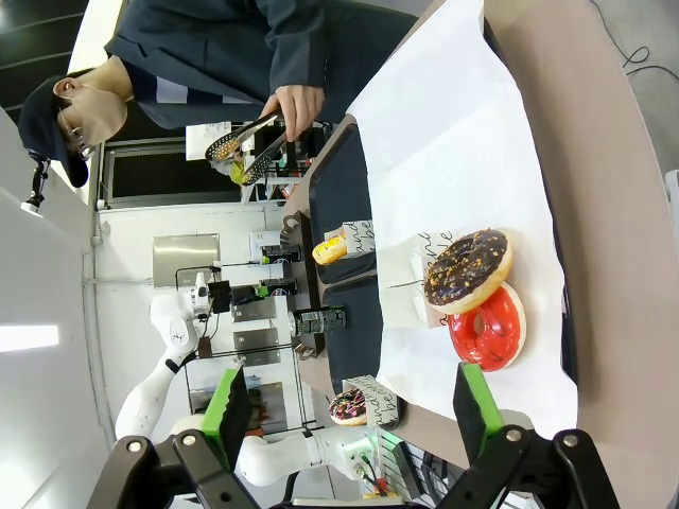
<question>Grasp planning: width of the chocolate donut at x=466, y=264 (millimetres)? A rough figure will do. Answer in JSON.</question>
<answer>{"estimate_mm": 92}</answer>
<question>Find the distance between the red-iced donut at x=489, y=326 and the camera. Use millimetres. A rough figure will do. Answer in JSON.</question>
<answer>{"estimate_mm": 326}</answer>
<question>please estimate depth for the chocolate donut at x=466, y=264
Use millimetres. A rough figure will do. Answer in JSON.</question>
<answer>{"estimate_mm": 321}</answer>
